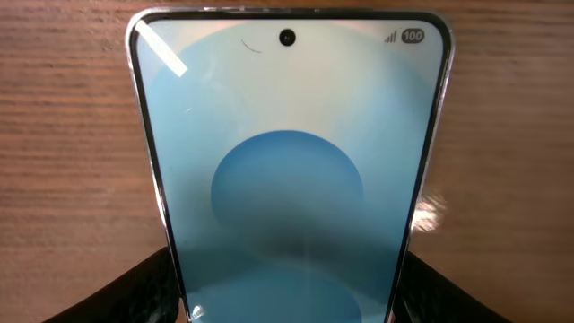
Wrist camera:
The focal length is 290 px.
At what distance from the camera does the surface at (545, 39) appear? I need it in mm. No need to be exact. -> 74 millimeters
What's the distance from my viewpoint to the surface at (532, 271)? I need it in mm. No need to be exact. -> 112 millimeters
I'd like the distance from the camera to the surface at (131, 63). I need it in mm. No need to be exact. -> 68 millimeters
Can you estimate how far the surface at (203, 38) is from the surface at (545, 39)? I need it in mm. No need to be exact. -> 86 millimeters
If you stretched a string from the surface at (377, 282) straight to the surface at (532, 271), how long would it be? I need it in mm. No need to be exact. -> 69 millimeters
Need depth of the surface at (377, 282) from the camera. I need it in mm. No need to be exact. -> 92 millimeters
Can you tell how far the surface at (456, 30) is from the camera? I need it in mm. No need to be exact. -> 73 millimeters
